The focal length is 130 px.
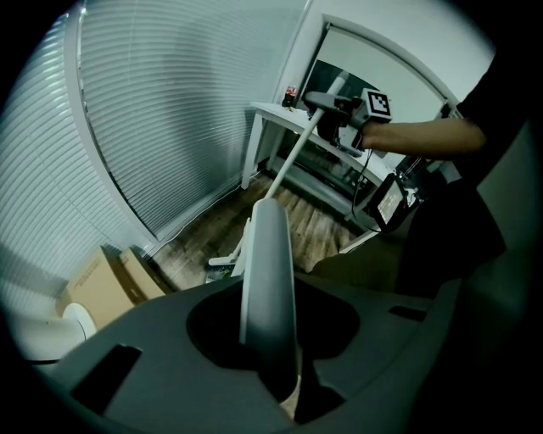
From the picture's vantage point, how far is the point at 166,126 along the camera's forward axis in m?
0.379

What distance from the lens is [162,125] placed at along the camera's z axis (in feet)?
1.181

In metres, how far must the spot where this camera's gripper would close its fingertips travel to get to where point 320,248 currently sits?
1.070

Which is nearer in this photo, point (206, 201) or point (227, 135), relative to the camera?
point (227, 135)

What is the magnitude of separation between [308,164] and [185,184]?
156.1 centimetres

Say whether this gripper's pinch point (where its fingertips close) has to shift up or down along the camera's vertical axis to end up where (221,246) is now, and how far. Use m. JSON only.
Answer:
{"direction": "down", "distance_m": 0.167}

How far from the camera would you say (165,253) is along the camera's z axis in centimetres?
68.0

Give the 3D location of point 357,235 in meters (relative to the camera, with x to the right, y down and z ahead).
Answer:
(1.031, 0.246, 1.308)

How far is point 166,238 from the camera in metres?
0.716

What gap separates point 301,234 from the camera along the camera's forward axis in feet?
3.558

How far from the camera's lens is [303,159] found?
1.752 m

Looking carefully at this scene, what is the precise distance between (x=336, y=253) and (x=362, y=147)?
107.0cm

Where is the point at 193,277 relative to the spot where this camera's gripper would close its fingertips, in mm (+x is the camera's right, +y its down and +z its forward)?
(-472, 335, 556)

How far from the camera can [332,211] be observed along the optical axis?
140.3 centimetres

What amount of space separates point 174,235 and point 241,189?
691 millimetres

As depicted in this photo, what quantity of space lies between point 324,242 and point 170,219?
124.4cm

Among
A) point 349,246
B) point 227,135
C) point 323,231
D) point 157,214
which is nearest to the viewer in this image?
point 157,214

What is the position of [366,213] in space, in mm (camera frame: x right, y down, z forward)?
(1282, -14, 1455)

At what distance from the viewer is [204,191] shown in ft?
2.940

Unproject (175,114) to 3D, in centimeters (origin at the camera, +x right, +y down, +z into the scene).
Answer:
(-38.9, -41.3, 37.5)

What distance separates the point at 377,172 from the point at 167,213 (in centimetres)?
126.4

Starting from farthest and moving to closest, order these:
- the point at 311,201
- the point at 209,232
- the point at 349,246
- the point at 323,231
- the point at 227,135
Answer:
the point at 311,201, the point at 323,231, the point at 349,246, the point at 209,232, the point at 227,135

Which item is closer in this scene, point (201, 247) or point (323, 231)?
point (201, 247)

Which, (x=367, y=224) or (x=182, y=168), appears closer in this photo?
(x=182, y=168)

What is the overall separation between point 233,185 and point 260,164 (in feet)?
1.536

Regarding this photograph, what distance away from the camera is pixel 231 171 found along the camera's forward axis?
3.440 feet

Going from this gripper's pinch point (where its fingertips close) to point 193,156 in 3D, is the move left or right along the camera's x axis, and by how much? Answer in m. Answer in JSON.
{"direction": "left", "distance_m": 0.427}
